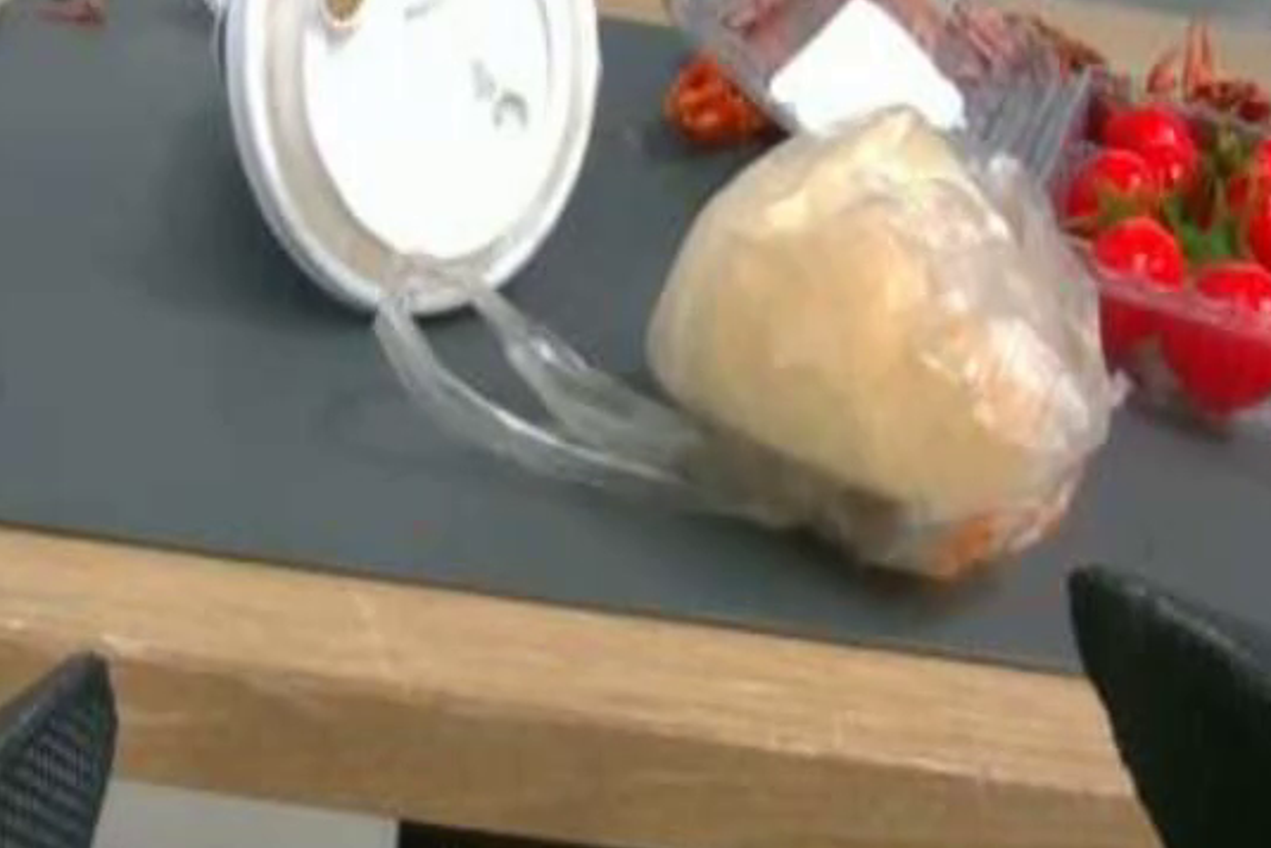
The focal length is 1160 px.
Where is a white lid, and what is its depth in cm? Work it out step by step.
Pixel: (414, 36)
Edge pixels: (227, 74), (592, 8)
Apparent size = √((592 − 227)² + (74 − 8)²) = 371 px
Actual size ≈ 8.7 cm
Depth = focal length × actual size ÷ apparent size = 1160 × 8.7 ÷ 371 = 27.2 cm
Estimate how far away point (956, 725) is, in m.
0.198
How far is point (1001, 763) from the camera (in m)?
0.192
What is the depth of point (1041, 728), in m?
0.201
